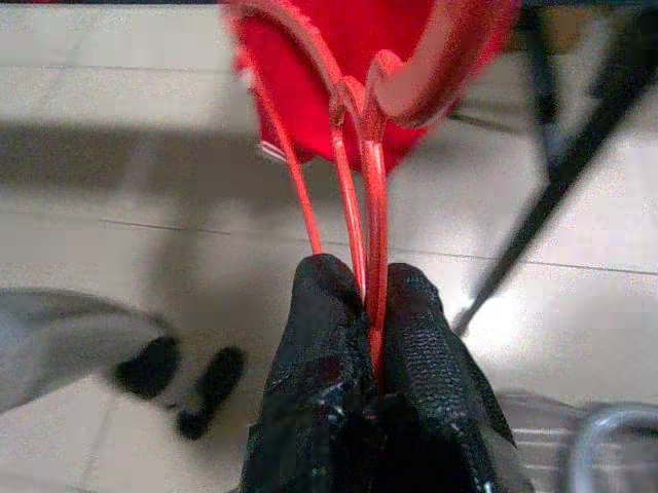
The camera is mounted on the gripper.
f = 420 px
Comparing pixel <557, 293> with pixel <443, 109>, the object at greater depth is pixel <557, 293>.
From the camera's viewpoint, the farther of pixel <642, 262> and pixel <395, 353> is pixel <642, 262>.
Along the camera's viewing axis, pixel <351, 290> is 8 centimetres out.
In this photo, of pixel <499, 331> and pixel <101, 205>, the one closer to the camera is pixel <499, 331>.
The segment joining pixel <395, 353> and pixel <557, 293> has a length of 89 centimetres.
